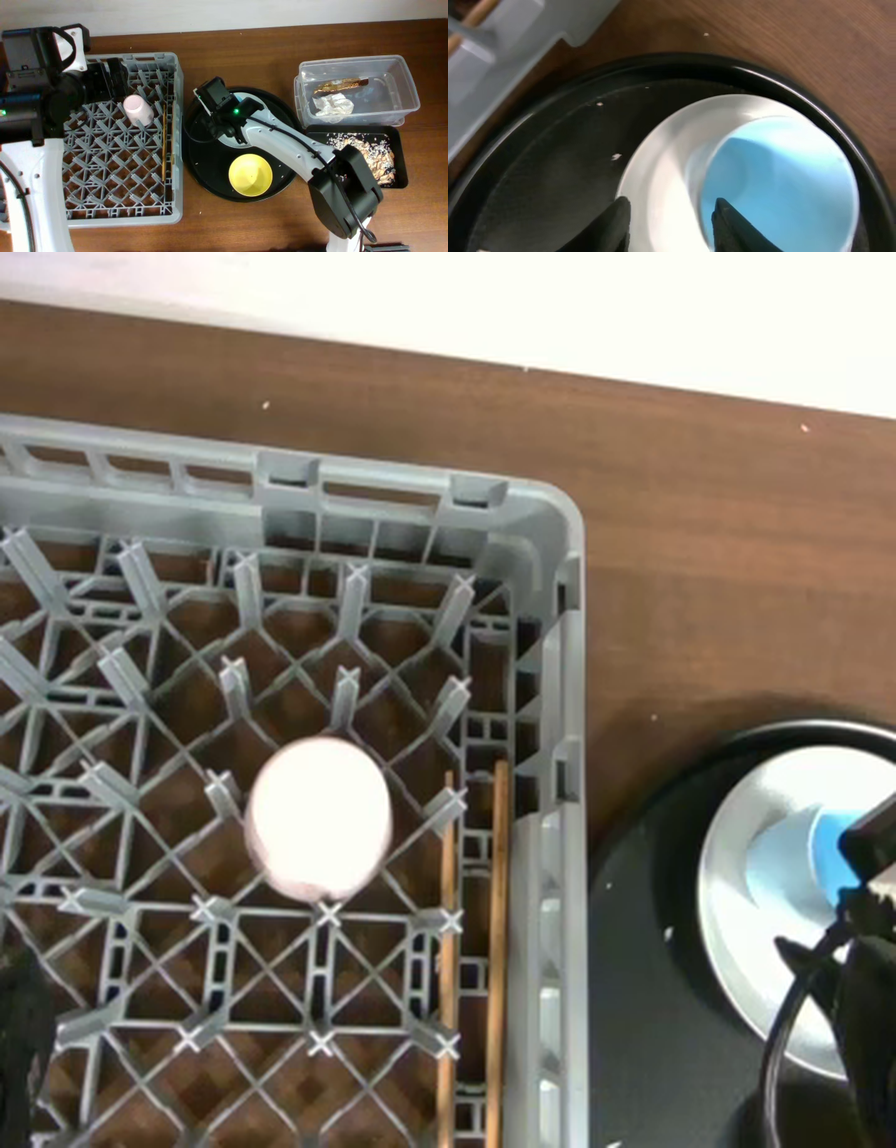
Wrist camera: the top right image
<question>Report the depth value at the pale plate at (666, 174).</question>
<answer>7.1 inches</answer>
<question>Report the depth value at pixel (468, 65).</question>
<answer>4.5 inches</answer>
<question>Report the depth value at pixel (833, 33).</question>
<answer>8.6 inches</answer>
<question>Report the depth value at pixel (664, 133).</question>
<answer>6.7 inches</answer>
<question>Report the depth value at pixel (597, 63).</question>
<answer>7.2 inches</answer>
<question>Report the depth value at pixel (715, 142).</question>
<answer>7.1 inches</answer>
